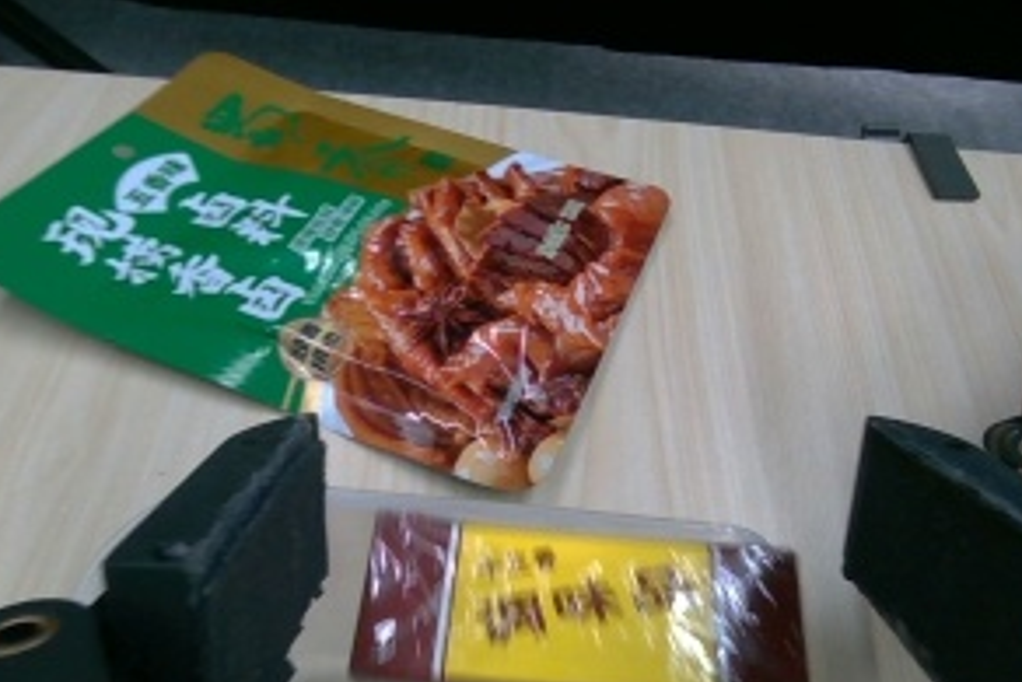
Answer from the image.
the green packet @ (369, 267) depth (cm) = 29
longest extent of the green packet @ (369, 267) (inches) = 9
